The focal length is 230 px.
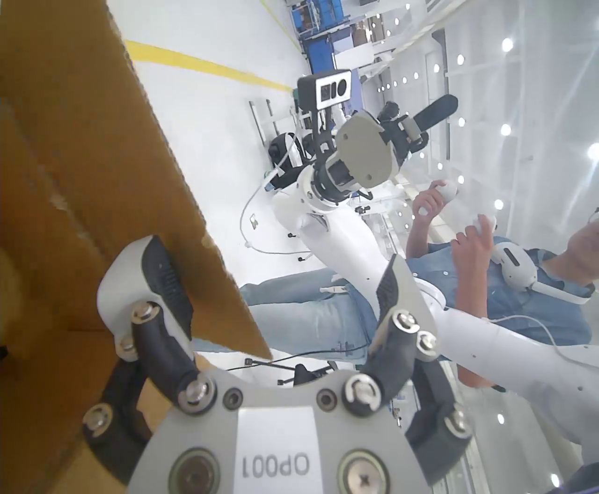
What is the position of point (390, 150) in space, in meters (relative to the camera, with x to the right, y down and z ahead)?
(0.079, -0.070, 0.165)

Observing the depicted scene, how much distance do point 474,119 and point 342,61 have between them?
3.582 m

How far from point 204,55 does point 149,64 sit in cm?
76.0

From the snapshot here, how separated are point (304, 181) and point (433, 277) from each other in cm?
56.4

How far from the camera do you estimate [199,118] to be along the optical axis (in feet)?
5.400

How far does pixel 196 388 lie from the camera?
0.198 feet

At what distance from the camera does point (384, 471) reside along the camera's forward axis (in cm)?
5.1

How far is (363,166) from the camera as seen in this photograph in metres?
0.190

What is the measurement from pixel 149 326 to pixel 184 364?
0.055 feet

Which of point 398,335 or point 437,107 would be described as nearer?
point 398,335

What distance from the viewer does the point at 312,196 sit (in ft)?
1.037

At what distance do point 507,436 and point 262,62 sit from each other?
24.807ft

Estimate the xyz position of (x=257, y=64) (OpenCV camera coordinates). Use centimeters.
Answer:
(-36.3, -238.8, 288.4)

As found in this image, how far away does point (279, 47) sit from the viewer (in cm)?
397.2

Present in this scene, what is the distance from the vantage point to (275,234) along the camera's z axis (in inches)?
103.23

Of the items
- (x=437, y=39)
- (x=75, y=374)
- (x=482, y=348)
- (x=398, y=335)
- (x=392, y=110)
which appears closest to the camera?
(x=398, y=335)

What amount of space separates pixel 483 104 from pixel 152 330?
6278 millimetres

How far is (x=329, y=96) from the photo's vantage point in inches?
10.17

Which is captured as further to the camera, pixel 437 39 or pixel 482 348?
pixel 437 39

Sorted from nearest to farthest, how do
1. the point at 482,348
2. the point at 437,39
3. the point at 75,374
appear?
the point at 75,374
the point at 482,348
the point at 437,39

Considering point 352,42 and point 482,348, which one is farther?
point 352,42

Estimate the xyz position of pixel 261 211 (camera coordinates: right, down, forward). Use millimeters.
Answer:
(-243, -339, 2357)

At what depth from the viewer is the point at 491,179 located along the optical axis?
4.344 m
